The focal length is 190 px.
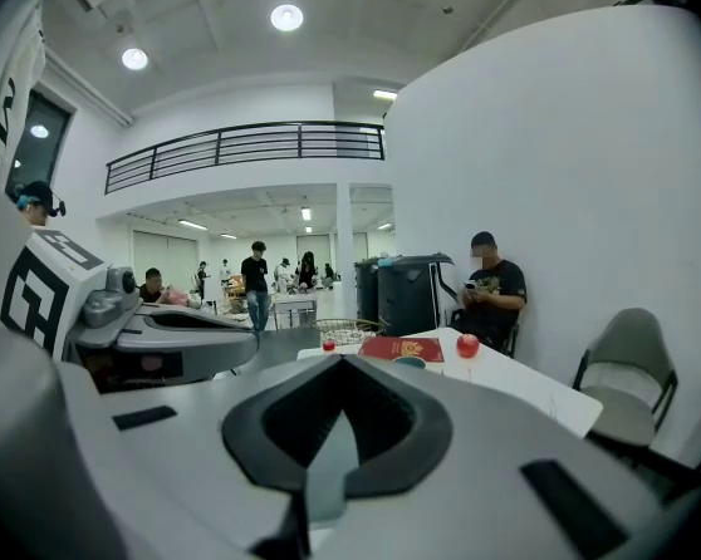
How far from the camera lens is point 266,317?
3.165 m

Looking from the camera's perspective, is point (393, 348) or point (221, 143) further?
point (221, 143)

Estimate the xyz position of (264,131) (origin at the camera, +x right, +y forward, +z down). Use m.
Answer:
(-1.526, 2.624, -2.649)

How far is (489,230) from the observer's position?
131.0cm

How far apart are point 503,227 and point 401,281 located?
35.32 inches

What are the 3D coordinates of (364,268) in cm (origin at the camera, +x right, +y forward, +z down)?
(18.3, 237.3, -14.9)

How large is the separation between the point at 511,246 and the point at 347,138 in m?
3.192

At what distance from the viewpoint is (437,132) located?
1633 mm

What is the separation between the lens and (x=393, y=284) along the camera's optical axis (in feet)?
5.099

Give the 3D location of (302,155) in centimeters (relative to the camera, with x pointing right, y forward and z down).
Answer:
(-82.5, 282.3, -215.6)

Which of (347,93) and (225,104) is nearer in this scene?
(225,104)

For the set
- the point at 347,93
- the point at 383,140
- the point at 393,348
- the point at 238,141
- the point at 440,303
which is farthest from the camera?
the point at 347,93

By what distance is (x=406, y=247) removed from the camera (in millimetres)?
2733

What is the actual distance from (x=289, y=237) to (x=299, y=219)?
0.829 metres

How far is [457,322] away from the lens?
1348mm

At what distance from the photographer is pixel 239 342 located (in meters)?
0.127

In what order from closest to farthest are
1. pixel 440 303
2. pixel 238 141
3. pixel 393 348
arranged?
pixel 393 348 → pixel 440 303 → pixel 238 141

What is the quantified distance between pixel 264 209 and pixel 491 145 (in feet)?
14.374

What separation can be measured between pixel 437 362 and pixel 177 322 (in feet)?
1.991

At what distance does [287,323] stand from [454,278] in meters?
2.764

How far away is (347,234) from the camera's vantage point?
9.613 ft

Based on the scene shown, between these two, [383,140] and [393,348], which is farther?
[383,140]

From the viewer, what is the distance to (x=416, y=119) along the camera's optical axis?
6.311 feet
